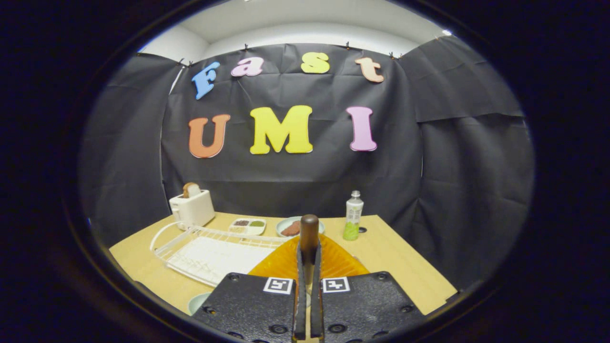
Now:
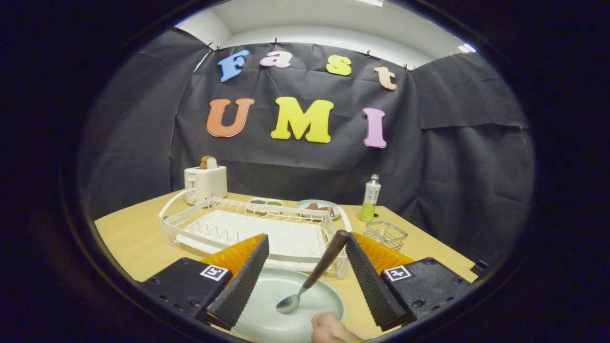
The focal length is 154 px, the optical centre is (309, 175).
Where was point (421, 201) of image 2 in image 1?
[422, 202]
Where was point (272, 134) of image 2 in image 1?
[252, 150]
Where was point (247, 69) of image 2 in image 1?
[220, 82]
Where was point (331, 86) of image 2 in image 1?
[308, 88]
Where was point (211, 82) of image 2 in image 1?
[188, 100]
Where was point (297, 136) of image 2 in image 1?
[277, 149]
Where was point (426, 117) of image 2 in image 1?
[421, 109]
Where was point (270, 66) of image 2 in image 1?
[242, 76]
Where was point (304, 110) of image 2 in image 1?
[280, 120]
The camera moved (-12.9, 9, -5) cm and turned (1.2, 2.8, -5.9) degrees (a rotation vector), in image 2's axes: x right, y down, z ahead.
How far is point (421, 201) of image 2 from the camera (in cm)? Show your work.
Same point in image 1: (422, 202)
Lens distortion: too large to triangulate
Depth by eye ≈ 84.8 cm
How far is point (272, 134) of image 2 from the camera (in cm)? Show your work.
Same point in image 1: (252, 150)
Lens distortion: too large to triangulate
Depth by eye ≈ 82.8 cm
